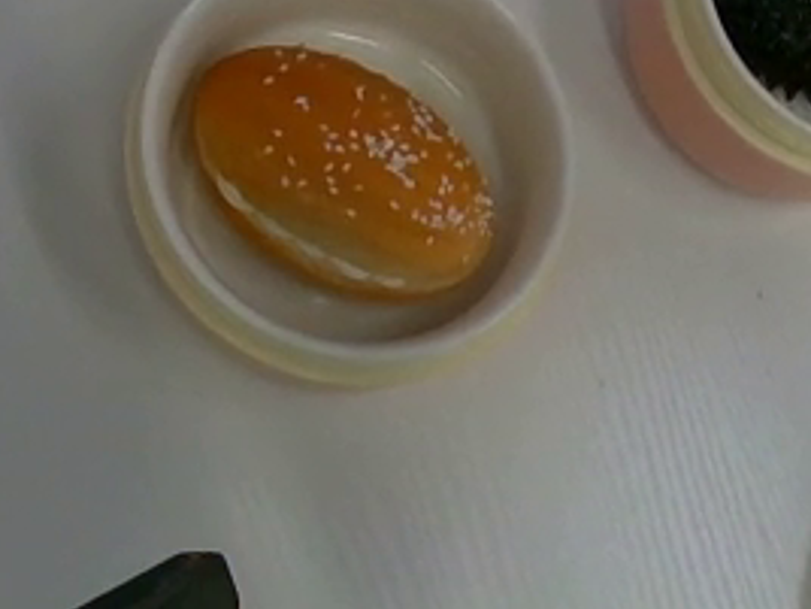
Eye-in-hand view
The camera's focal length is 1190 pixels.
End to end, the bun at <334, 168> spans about 0.082 metres.
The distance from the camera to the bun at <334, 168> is 0.287 metres.
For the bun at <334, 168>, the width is 0.053 metres.
